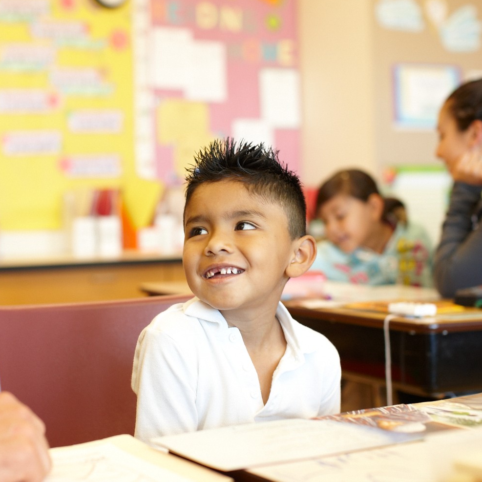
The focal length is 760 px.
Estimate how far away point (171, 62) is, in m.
4.055
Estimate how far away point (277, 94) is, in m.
4.328
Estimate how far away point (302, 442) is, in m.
0.759
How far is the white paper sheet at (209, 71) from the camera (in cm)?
415.2
